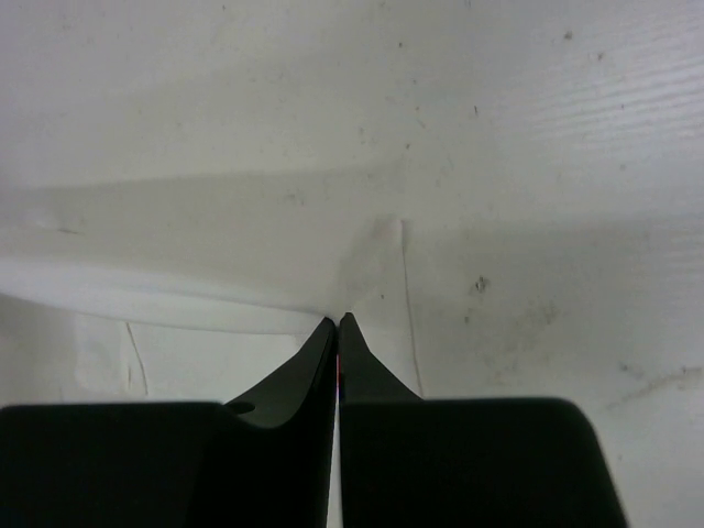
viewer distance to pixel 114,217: 33.7 cm.
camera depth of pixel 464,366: 21.5 cm.
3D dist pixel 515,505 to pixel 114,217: 37.1 cm.
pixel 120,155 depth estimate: 32.1 cm.
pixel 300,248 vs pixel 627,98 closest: Pixel 627,98.
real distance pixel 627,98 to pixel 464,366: 13.5 cm.
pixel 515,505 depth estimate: 2.9 cm.
